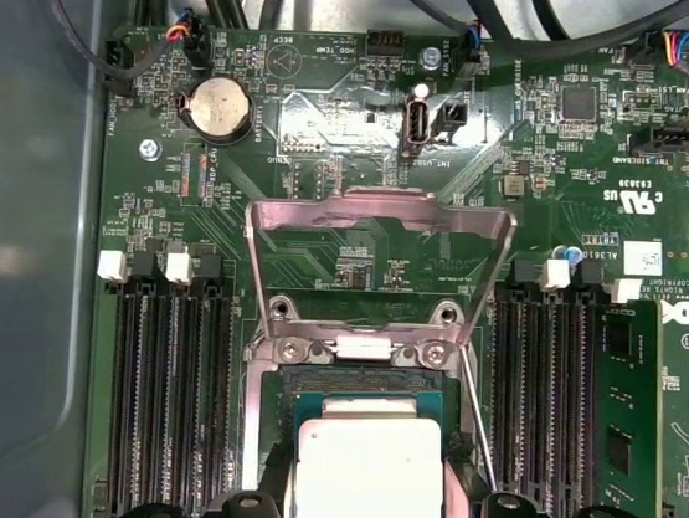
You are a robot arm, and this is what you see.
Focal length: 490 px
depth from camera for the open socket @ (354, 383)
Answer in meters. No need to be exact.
0.16 meters.
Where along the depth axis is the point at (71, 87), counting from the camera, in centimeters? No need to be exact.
15 centimeters.
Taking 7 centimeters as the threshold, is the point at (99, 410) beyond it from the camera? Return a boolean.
True
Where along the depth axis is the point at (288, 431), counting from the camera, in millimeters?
159 millimeters.
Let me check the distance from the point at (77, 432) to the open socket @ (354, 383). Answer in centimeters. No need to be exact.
9 centimeters.
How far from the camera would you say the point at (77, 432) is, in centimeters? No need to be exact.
16 centimeters.
